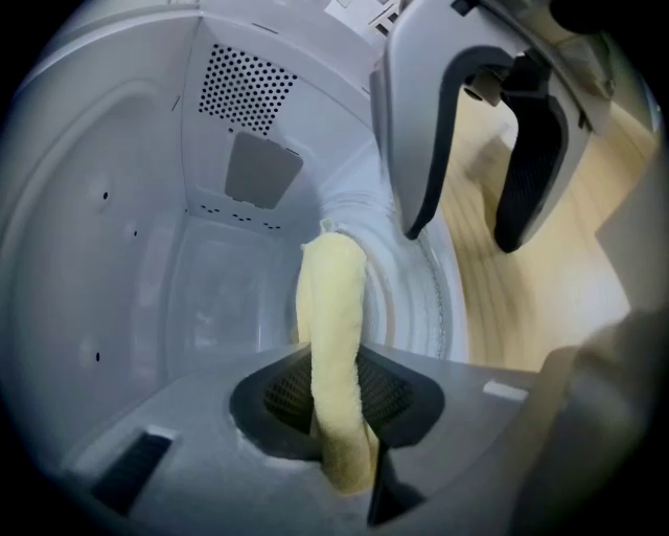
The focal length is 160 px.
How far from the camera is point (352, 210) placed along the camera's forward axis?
0.151 m

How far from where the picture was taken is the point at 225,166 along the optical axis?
13.2 cm

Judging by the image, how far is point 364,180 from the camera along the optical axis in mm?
141

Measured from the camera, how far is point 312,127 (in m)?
0.105

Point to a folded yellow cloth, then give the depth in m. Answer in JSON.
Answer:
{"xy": [332, 313], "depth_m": 0.093}

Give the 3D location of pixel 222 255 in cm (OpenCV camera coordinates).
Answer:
(-19.4, -1.8, 23.8)

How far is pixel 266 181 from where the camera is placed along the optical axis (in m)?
0.161

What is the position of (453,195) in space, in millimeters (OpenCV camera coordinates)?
(105, -63, 113)

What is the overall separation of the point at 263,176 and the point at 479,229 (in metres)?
0.212

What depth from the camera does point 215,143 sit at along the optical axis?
10.4 centimetres

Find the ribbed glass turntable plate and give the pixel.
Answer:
(423, 298)

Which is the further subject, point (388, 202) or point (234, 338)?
point (234, 338)

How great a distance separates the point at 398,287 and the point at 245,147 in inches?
7.11

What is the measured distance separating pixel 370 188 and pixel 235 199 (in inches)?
6.90

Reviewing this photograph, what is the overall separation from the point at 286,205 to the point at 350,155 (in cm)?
11.2

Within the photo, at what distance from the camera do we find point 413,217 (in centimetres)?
6.5

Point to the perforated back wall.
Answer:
(245, 90)

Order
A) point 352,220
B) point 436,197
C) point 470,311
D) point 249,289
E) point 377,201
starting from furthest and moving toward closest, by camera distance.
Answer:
point 249,289
point 352,220
point 377,201
point 470,311
point 436,197

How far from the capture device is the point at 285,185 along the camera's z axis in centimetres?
17.1

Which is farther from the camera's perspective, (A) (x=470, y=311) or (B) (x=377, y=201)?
(B) (x=377, y=201)
